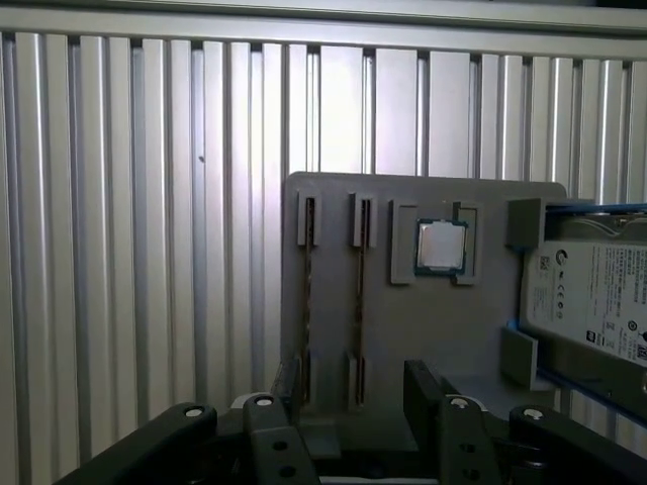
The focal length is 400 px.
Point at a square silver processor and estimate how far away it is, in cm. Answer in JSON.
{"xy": [441, 237], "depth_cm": 27.2}
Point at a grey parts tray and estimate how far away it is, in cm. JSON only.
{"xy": [349, 224], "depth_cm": 27.7}
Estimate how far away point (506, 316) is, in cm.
29.2
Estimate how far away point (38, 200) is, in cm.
26.7
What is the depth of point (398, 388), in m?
0.29
